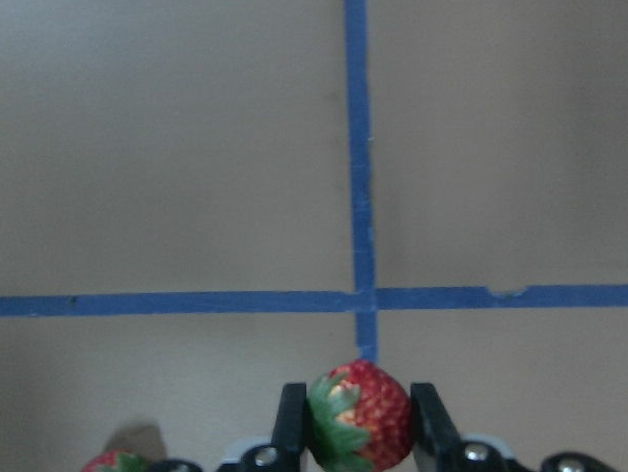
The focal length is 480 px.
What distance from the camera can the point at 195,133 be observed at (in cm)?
22.2

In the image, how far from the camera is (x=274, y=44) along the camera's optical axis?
217 millimetres

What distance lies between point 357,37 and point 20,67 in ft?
0.520

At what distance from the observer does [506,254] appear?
0.691 ft

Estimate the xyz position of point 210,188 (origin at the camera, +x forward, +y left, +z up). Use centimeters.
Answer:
(22.2, 4.8, 2.2)

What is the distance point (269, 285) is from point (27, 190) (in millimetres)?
124

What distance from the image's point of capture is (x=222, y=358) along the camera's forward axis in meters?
0.224

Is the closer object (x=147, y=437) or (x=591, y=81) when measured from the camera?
(x=591, y=81)

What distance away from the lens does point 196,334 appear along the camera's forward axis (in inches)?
8.85

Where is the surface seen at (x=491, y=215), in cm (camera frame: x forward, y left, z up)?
(21.1, -7.8, 0.9)

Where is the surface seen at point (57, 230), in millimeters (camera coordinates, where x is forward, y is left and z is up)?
(230, 121, 3)

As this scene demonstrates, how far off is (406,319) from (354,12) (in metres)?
0.138

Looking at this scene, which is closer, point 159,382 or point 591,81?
point 591,81

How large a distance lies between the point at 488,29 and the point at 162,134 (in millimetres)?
152

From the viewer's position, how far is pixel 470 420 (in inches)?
8.46

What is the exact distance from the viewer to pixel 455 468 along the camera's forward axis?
0.353 ft

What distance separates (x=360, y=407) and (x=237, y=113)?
141mm

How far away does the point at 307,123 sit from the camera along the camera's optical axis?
0.710 ft

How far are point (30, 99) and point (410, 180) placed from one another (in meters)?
0.181

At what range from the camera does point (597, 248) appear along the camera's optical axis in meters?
0.207

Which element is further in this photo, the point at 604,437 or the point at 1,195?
the point at 1,195
